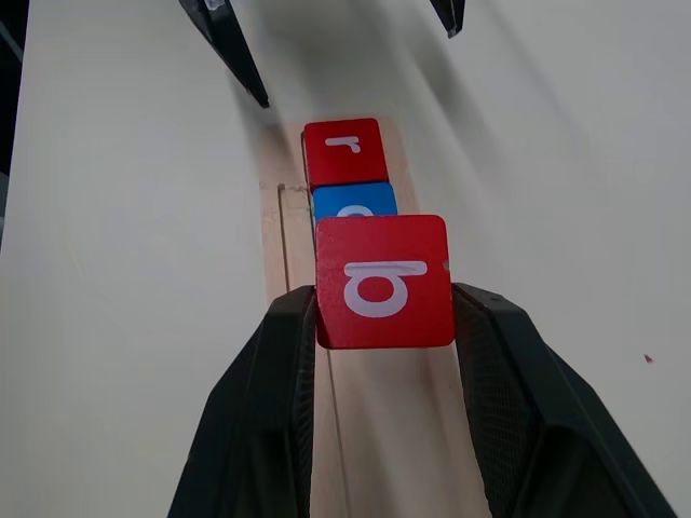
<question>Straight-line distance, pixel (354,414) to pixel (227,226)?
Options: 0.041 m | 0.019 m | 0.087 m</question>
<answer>0.087 m</answer>
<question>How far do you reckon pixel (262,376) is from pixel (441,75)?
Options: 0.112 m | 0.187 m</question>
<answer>0.187 m</answer>
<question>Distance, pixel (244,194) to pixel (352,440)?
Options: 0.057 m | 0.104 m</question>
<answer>0.104 m</answer>
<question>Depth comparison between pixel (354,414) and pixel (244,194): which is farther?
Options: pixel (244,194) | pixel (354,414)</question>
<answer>pixel (244,194)</answer>
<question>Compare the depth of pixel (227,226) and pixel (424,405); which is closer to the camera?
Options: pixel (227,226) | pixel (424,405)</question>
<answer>pixel (424,405)</answer>
